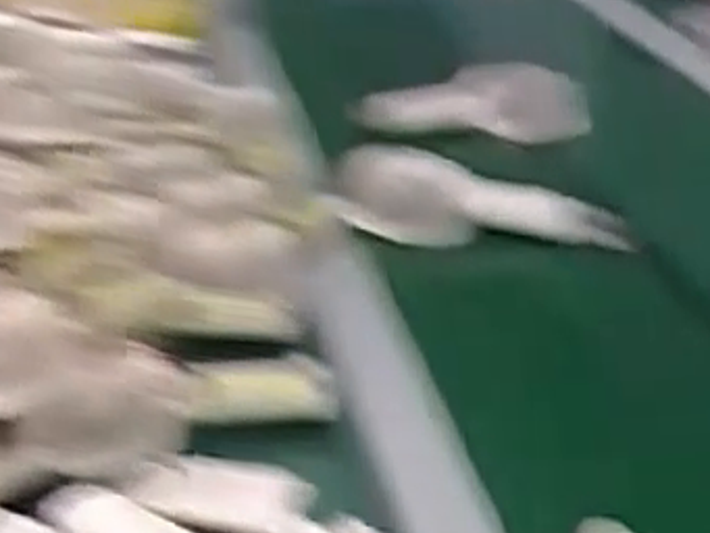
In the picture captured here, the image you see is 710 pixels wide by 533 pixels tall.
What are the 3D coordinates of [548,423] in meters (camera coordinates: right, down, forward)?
(0.146, 0.119, 1.025)

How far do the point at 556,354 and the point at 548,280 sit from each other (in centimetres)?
5.7

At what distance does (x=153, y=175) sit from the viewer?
1.023m

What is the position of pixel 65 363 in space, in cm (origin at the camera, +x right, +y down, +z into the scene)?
(-16.1, 5.4, 78.6)

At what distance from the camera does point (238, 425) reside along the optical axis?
2.531ft

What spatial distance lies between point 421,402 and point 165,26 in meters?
0.679

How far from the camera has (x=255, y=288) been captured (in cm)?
91.8

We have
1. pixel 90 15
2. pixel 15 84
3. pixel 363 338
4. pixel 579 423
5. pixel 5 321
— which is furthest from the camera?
pixel 90 15

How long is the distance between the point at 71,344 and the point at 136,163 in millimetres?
293

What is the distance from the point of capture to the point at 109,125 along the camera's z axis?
3.559 ft

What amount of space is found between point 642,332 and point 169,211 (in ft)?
1.159

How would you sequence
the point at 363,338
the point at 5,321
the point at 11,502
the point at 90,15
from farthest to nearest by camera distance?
1. the point at 90,15
2. the point at 363,338
3. the point at 5,321
4. the point at 11,502

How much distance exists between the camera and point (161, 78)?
123.5cm

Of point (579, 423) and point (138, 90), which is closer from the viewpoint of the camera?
point (579, 423)

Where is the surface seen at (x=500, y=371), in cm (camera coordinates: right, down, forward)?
(11.1, 8.0, 103.6)

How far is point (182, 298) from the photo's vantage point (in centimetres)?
88.2

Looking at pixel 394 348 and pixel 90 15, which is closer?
pixel 394 348

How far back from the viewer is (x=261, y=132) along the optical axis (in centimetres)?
114.6

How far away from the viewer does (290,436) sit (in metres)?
0.768

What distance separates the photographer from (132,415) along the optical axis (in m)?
0.784

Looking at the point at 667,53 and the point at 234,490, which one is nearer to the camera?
the point at 234,490

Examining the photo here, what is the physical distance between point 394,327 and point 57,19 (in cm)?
59.5

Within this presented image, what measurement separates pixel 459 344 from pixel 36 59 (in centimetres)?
46.4
